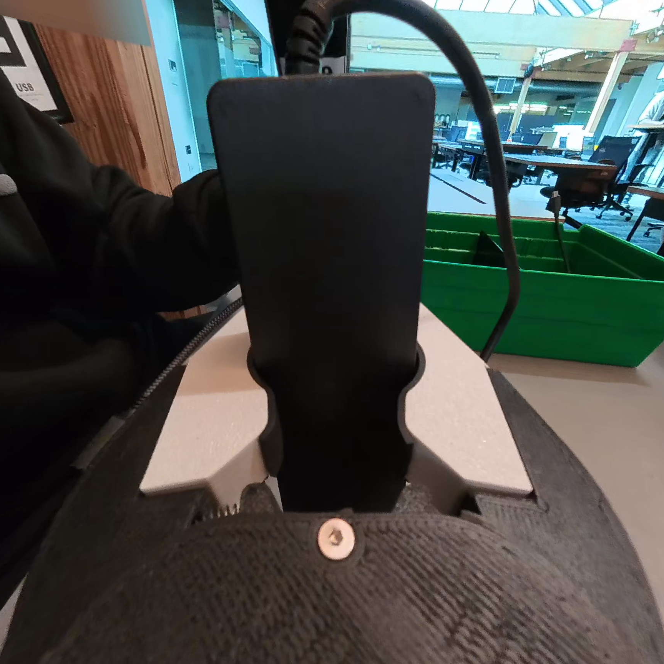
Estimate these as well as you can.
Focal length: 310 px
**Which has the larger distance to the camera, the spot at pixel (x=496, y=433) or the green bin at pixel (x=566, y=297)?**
Comparing the spot at pixel (x=496, y=433) with the green bin at pixel (x=566, y=297), the object at greater depth is the green bin at pixel (x=566, y=297).

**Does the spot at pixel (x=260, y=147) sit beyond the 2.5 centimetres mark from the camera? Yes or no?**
Yes

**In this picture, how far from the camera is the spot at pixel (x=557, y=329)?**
The spot at pixel (x=557, y=329) appears at a camera distance of 31.1 centimetres.

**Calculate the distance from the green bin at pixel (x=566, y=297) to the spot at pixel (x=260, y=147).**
The green bin at pixel (x=566, y=297) and the spot at pixel (x=260, y=147) are 32.2 centimetres apart.

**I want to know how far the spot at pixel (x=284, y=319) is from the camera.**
The spot at pixel (x=284, y=319) appears at a camera distance of 8.1 centimetres.

